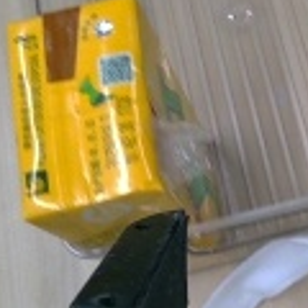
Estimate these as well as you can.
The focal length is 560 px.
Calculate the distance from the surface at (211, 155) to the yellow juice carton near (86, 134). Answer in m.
0.121 m
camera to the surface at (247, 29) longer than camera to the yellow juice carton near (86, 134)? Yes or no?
Yes
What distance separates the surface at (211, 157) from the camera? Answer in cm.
27.2 cm
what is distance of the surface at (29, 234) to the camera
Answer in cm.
28.2 cm
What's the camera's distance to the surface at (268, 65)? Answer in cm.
28.2 cm
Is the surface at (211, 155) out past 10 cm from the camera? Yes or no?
Yes
